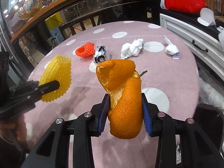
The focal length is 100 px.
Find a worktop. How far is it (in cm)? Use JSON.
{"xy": [173, 75], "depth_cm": 21.5}
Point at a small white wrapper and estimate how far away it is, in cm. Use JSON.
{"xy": [172, 50], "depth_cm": 24.7}
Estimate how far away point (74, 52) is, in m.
0.408
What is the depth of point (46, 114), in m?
0.191
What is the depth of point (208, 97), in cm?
37.1
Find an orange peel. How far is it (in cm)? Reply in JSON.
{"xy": [123, 100], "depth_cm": 9.3}
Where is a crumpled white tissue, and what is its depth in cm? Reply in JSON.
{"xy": [132, 49], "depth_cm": 27.9}
